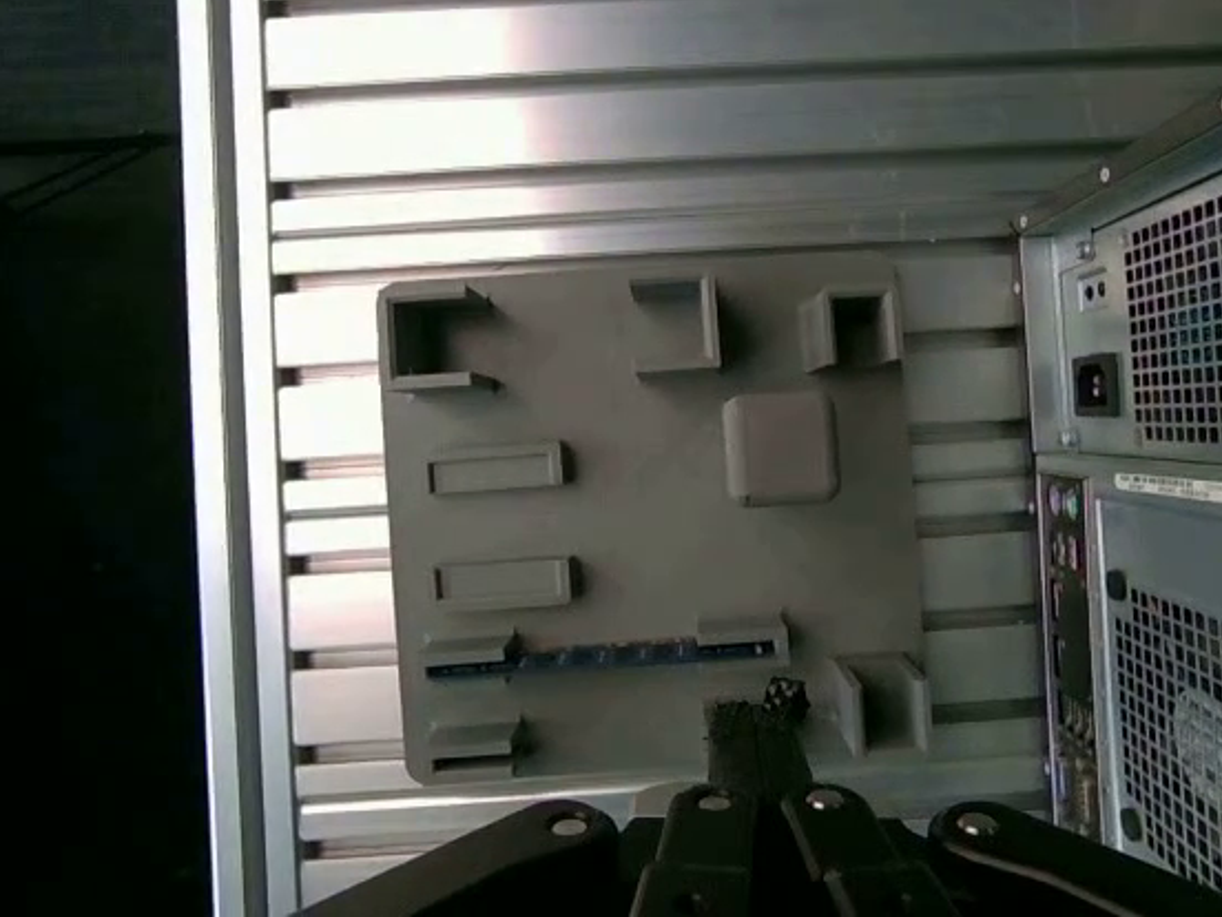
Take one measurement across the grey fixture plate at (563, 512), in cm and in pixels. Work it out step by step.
Actual span ≈ 21.7 cm
Edges: (392, 536), (914, 502)
Span in the image = √((914 - 392)² + (536 - 502)²) = 523 px
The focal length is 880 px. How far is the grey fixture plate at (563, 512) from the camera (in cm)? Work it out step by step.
Distance from the camera = focal length · actual span / span in the image = 880 · 21.7 / 523 = 36.5 cm
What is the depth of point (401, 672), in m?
0.362
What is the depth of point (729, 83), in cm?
37.8
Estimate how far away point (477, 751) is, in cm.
33.7
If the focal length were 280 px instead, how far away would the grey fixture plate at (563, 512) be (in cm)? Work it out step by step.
Distance from the camera = focal length · actual span / span in the image = 280 · 21.7 / 523 = 11.6 cm
